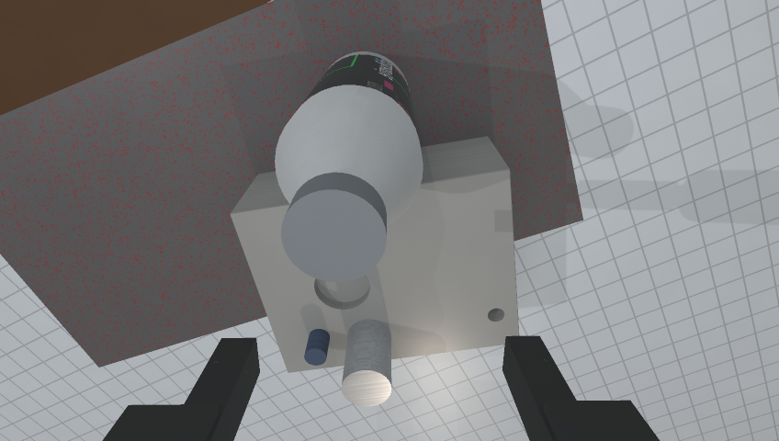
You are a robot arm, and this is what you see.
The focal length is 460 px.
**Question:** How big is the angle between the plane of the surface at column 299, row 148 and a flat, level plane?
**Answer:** ~66°.

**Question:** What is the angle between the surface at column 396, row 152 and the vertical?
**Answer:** ~24°.

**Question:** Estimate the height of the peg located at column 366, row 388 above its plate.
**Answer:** ~4cm.

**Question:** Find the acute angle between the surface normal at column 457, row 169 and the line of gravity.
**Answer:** ~90°.

